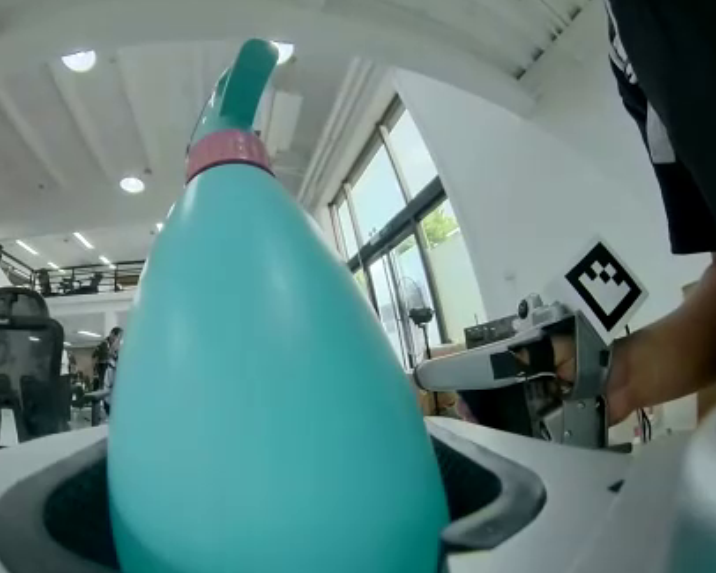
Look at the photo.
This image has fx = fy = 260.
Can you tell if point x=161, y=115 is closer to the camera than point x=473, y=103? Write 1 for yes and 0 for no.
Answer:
0
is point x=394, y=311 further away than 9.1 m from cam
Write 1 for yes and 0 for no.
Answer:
0
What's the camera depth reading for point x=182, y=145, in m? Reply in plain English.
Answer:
Roughly 4.54 m.
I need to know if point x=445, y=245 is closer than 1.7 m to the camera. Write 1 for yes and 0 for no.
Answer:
0
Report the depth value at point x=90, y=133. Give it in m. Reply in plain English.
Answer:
I'd estimate 3.13 m.
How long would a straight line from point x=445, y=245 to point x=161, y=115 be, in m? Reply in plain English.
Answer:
Around 5.65 m, point to point.
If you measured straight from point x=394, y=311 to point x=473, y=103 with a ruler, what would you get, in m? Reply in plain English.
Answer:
Roughly 3.53 m.
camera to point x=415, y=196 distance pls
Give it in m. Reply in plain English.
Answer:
It's 4.07 m away.
